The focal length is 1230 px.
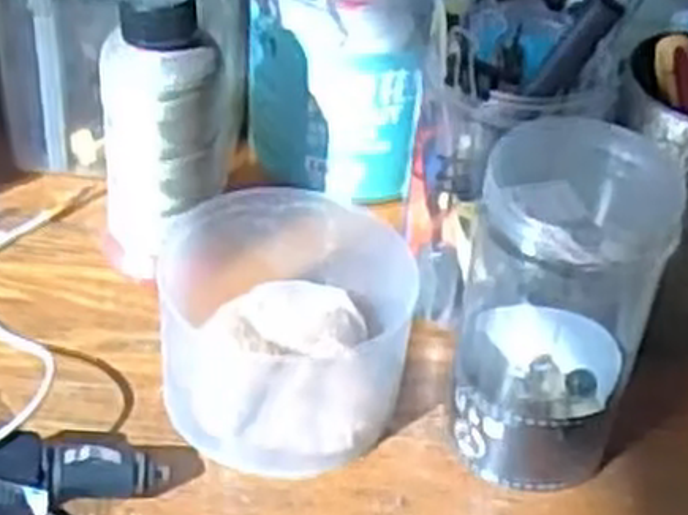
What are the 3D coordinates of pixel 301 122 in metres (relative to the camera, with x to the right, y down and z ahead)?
(-0.020, -0.061, 0.560)

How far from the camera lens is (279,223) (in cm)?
50.7

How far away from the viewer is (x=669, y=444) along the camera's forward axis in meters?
0.48

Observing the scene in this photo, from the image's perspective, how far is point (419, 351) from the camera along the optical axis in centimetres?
51.2

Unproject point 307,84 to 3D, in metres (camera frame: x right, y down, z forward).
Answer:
(-0.016, -0.075, 0.542)

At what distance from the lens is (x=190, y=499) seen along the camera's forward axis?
0.44 metres

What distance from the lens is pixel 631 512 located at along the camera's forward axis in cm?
45.2

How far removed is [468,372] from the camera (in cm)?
44.8

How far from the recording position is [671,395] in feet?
1.65

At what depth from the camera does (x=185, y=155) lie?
1.651ft

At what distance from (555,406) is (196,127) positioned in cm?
18.1

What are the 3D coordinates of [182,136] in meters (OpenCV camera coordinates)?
(-0.066, -0.048, 0.498)

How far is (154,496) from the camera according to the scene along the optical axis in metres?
0.44
